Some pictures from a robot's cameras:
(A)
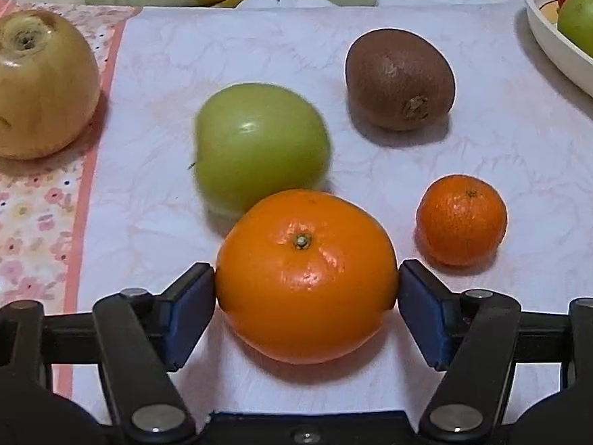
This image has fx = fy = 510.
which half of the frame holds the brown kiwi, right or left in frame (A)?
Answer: right
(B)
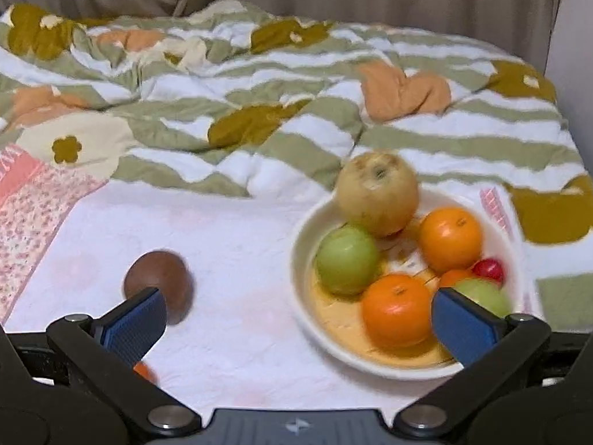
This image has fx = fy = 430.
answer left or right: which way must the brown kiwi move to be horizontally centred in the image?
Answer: right
